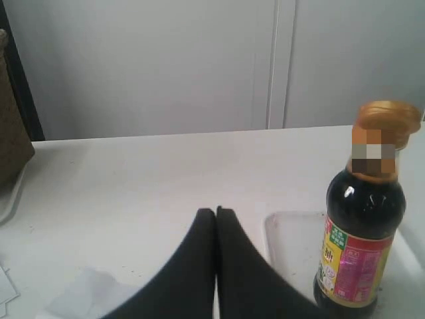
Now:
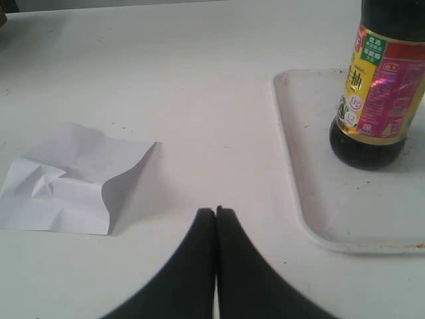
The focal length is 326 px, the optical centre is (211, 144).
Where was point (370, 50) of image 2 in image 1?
[336, 237]
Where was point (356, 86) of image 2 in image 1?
[329, 259]
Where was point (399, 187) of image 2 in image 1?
out of view
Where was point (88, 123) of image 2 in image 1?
[102, 267]
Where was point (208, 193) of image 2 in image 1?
out of view
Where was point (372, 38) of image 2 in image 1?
[336, 229]
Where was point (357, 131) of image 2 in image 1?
[334, 294]
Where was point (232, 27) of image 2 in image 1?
[229, 161]
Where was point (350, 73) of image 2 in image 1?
[323, 246]
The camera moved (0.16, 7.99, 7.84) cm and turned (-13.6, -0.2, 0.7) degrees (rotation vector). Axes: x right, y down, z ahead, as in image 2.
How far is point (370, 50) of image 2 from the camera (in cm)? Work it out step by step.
In image 1: (336, 237)
Lens distortion: small
Corrected for the turn = (336, 237) rotated by (13.6, 0.2, -0.7) degrees = (333, 156)
Shift in y = 156 - 50 = 106 px
Pixels from centre = 156 - 144 = 12 px
Depth = (focal length * move down - pixels from centre * move ahead) / shift = (326 * 7.99 - 12 * 7.84) / 106 = (2604.74 - 94.08) / 106 = 2510.66 / 106 = 23.7 cm
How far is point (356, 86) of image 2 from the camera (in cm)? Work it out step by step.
In image 1: (329, 259)
Lens distortion: small
Corrected for the turn = (329, 259) rotated by (13.6, 0.2, -0.7) degrees = (325, 176)
Shift in y = 176 - 86 = 90 px
Pixels from centre = 176 - 144 = 32 px
Depth = (focal length * move down - pixels from centre * move ahead) / shift = (326 * 7.99 - 32 * 7.84) / 90 = (2604.74 - 250.88) / 90 = 2353.86 / 90 = 26.2 cm
